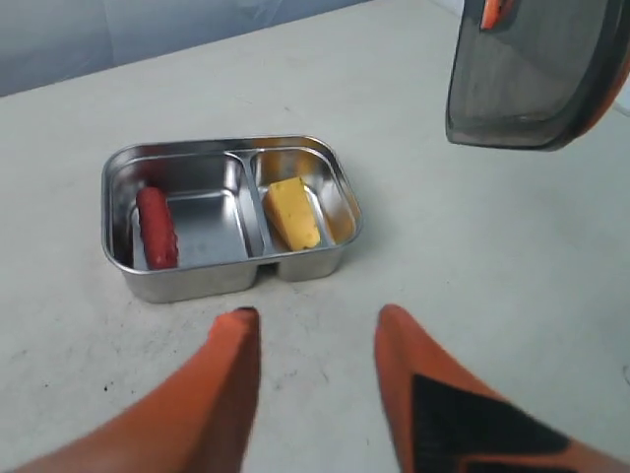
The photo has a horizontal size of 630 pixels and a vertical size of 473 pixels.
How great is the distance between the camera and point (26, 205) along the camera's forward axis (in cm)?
46.3

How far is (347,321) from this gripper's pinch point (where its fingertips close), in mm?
320

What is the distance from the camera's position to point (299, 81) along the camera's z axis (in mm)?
673

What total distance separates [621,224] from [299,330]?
40.9cm

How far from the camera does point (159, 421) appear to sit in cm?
7.0

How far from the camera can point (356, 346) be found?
0.42 m

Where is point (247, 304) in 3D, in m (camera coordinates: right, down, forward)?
(-0.058, 0.080, 0.427)

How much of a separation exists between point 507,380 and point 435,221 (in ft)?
0.59

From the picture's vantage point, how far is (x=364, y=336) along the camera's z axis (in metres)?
0.42

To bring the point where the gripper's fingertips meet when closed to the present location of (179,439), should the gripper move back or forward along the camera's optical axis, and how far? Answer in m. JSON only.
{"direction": "back", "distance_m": 0.054}

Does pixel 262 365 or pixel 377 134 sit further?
pixel 377 134

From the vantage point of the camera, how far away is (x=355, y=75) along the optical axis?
0.70 metres

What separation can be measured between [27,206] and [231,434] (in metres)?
0.45

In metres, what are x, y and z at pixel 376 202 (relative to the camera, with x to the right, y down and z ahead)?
(0.070, -0.013, 0.536)

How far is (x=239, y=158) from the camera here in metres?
0.47

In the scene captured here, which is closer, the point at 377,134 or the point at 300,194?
the point at 300,194

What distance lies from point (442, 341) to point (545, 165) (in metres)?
0.32

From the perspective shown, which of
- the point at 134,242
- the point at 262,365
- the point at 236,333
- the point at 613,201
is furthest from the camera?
the point at 613,201

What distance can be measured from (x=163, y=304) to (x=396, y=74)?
1.601 ft

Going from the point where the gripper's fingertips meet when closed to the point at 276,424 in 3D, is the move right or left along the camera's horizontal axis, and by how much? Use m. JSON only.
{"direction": "left", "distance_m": 0.030}

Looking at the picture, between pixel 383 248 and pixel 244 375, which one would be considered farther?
pixel 383 248

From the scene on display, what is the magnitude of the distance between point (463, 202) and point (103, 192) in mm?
377

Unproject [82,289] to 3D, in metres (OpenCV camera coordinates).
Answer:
(-0.196, 0.063, 0.414)

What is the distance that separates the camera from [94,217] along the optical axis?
0.47 metres

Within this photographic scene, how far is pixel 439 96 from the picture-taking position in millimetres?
699

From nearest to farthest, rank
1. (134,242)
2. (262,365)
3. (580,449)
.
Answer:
(580,449), (262,365), (134,242)

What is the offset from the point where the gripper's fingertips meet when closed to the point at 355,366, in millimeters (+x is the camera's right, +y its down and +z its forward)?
(33, 94, 285)
